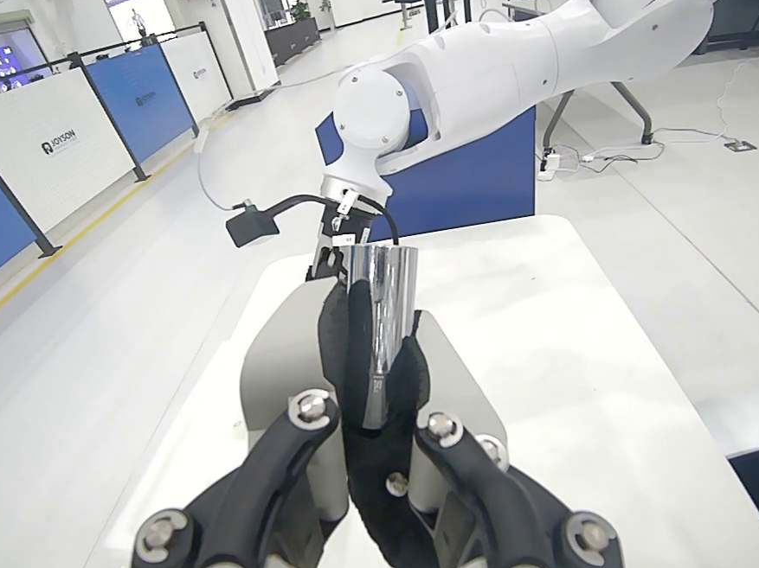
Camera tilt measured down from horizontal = 32 deg
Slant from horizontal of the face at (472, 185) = 87 deg
